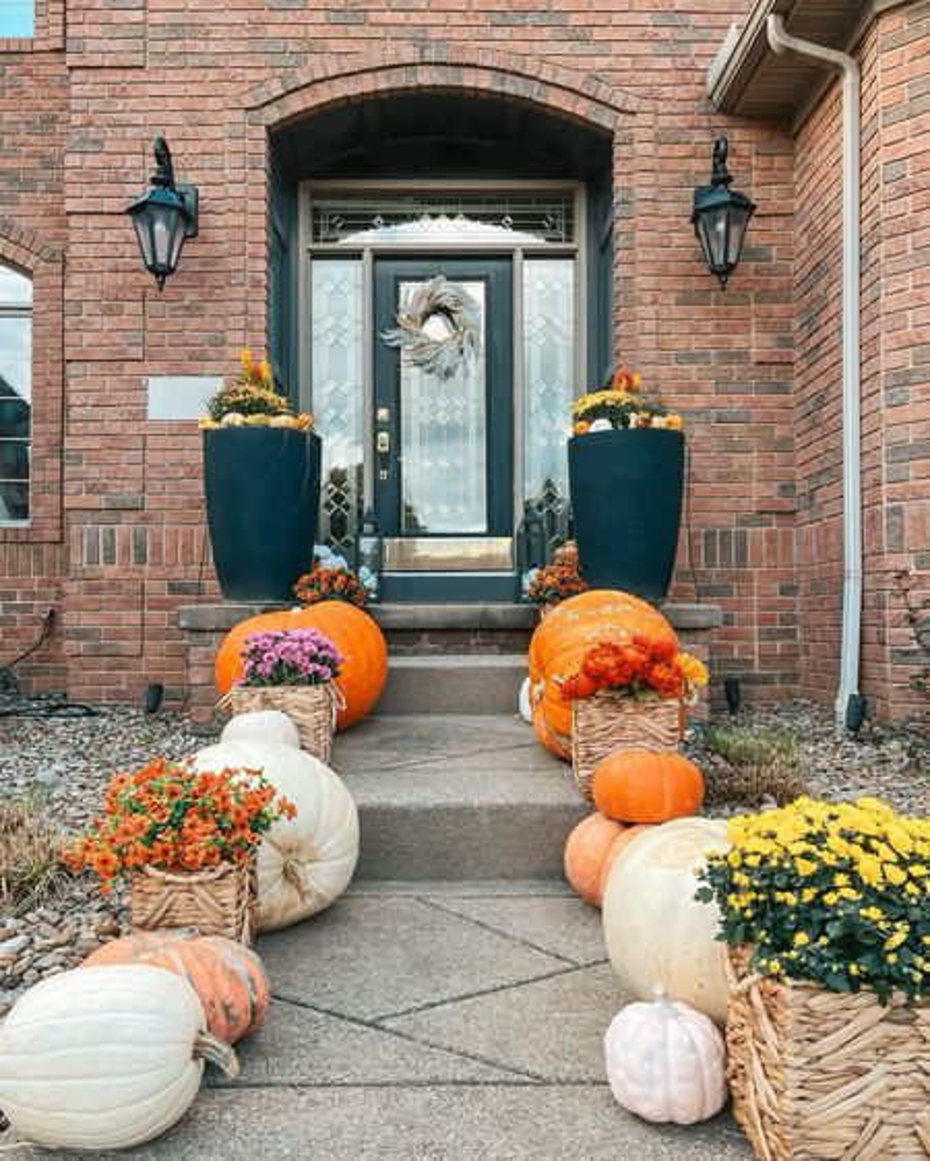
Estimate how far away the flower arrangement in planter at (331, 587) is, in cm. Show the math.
Edge pixels: (293, 587), (368, 592)
True span ≈ 33.1 cm
Span in pixels = √((368 - 293)² + (592 - 587)²) = 75 px
Focal length ≈ 1040 px
Distance = focal length × true span / span in pixels = 1040 × 33.1 / 75 = 459.0 cm
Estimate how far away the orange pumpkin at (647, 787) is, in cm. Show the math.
Edge pixels: (590, 787), (703, 787)
True span ≈ 29.0 cm
Span in pixels = 703 - 590 = 113 px
Distance = focal length × true span / span in pixels = 1040 × 29.0 / 113 = 266.9 cm
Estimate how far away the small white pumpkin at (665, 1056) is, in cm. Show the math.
Edge pixels: (659, 987), (658, 1124)
True span ≈ 22.4 cm
Span in pixels = √((659 - 658)² + (1124 - 987)²) = 137 px
Distance = focal length × true span / span in pixels = 1040 × 22.4 / 137 = 170.0 cm
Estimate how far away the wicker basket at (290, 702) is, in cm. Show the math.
Edge pixels: (220, 700), (332, 754)
True span ≈ 39.6 cm
Span in pixels = √((332 - 220)² + (754 - 700)²) = 124 px
Distance = focal length × true span / span in pixels = 1040 × 39.6 / 124 = 332.1 cm
